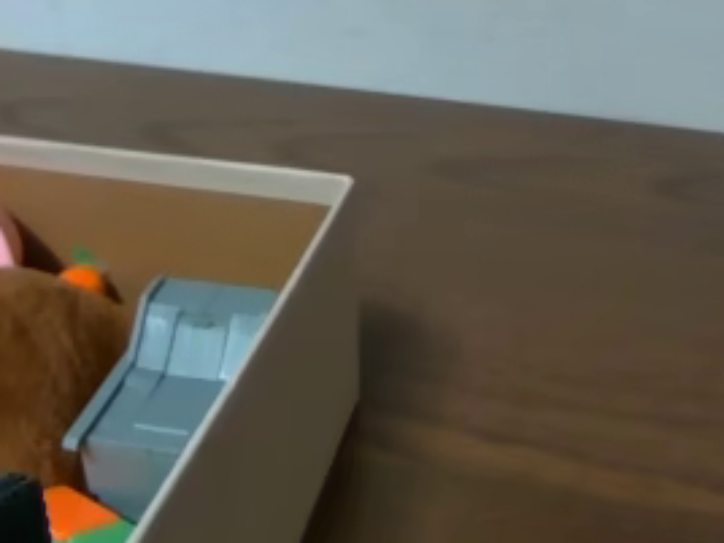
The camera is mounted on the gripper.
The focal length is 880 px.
> So how far away from us is the point at (671, 9) in this picture in cm?
~53.3cm
> Can you estimate how far the point at (438, 482) is from the point at (279, 417) in cm?
~9.3cm
> How far does the point at (309, 182) lie from the point of view of this shot in cm?
~30.9cm
> What's the spatial distance between the point at (106, 117) and the point at (333, 447) in cm?
~35.6cm
> distance from camera to the point at (106, 117) in cm?
~60.1cm
> I want to know how far the point at (438, 482) is from the camera. Measure in cm.
~32.6cm
